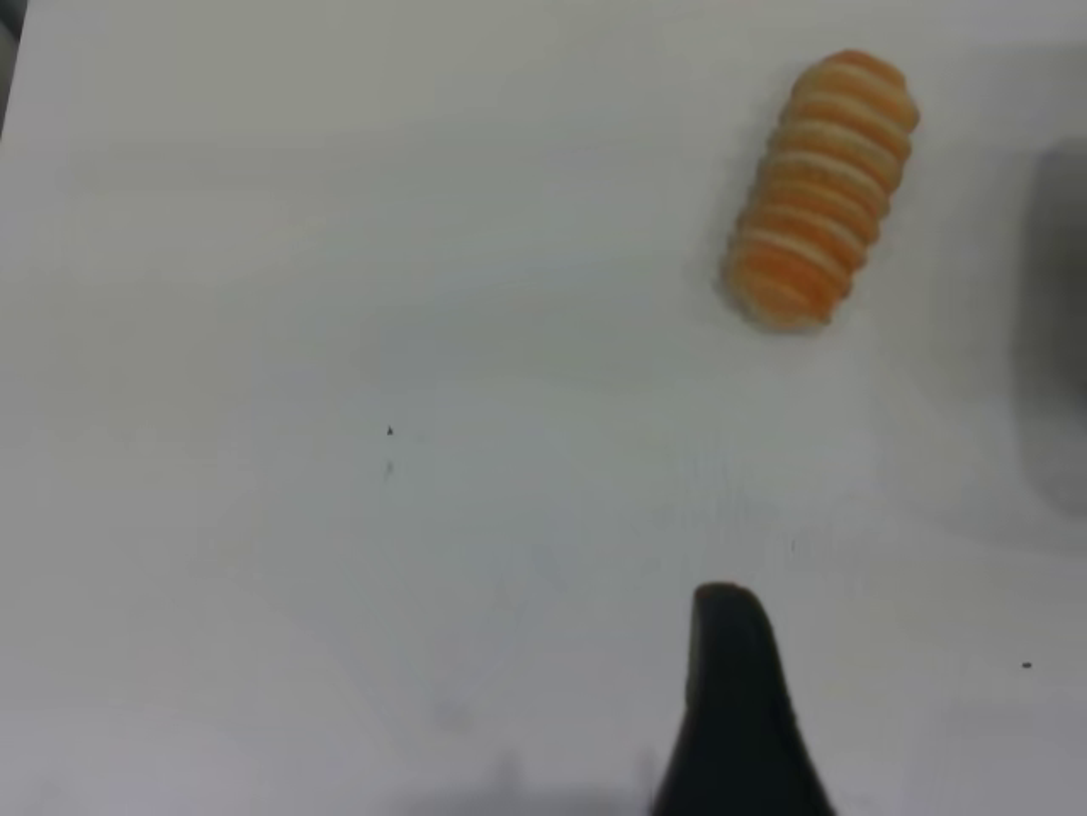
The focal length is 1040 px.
> would the bread at (839, 145) be more than 0.14m across
no
> Determine the length of the bread at (839, 145). (in metres) Leave out the unit.
0.144
